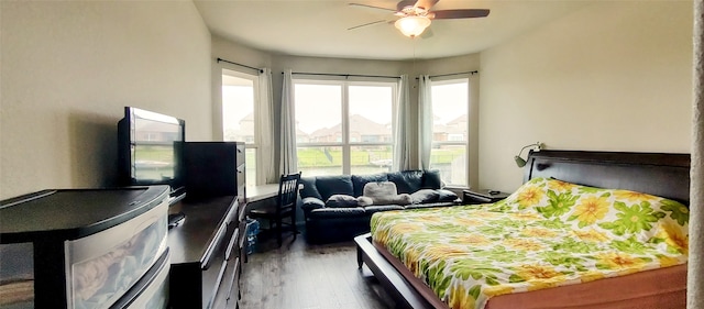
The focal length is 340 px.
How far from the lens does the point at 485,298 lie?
1.57 meters

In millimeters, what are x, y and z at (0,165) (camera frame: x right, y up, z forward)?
(-1078, -34, 1041)

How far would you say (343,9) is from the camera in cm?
340

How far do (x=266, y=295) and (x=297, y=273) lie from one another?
51 centimetres

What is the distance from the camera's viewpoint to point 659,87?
9.05 ft

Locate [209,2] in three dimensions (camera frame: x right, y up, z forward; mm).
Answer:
(-1367, 1457, 3258)

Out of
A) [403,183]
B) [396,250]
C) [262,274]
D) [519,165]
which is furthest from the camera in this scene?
[403,183]

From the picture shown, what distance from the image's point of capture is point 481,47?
16.2 ft

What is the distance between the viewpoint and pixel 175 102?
9.10ft

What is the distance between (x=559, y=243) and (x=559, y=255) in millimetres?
307

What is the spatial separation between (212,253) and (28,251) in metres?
0.77

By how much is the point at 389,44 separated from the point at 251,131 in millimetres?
2343

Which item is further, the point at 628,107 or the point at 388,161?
the point at 388,161

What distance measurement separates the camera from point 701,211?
39 centimetres

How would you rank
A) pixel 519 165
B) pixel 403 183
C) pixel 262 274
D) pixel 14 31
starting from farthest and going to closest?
pixel 403 183 → pixel 519 165 → pixel 262 274 → pixel 14 31

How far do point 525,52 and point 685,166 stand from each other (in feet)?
7.56

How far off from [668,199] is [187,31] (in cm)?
413

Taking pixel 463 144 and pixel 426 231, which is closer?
pixel 426 231

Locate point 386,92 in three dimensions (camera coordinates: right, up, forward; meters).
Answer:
(0.59, 1.05, 5.80)

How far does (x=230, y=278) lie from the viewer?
2.06 metres

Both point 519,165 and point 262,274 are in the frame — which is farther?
point 519,165

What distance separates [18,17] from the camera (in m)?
1.13

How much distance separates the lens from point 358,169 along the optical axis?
5738 mm
